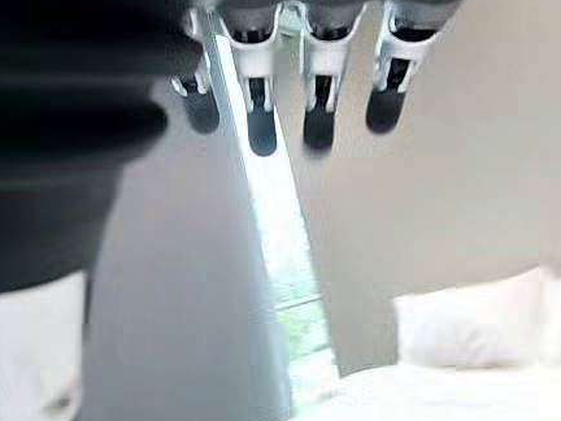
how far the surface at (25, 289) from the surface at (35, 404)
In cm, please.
~4 cm
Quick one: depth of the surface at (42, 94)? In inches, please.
~2 in
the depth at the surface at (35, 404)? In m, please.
~0.09 m
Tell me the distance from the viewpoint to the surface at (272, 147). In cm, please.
~18 cm
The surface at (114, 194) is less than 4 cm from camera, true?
no
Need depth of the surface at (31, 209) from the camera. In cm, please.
~6 cm
